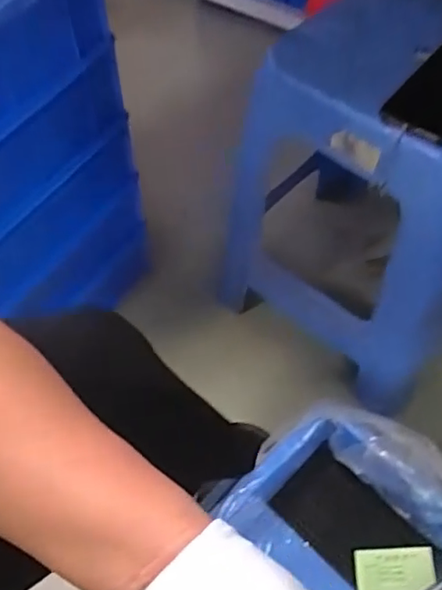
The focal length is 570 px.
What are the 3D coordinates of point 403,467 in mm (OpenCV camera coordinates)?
(221, 211, 675)

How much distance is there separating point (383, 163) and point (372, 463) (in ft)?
1.187

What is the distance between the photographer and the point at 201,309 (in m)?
1.018

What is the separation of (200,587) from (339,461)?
530 mm

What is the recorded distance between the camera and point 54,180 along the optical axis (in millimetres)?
691

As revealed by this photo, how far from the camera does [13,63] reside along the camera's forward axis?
0.569 m

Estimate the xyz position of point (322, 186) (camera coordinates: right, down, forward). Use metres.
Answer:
(0.197, -0.204, 1.108)

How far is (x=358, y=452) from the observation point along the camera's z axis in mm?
708

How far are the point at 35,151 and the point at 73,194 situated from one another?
89 mm

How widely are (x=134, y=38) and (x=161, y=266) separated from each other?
23.93 inches

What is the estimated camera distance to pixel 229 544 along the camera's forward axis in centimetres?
25.5

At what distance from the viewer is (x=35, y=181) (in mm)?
667

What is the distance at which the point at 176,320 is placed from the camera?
1066 millimetres

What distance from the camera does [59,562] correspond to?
267 mm

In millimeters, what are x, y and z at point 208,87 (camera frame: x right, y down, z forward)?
(-21, -419, 1200)

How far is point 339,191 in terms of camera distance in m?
1.099

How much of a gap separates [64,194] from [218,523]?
539 millimetres
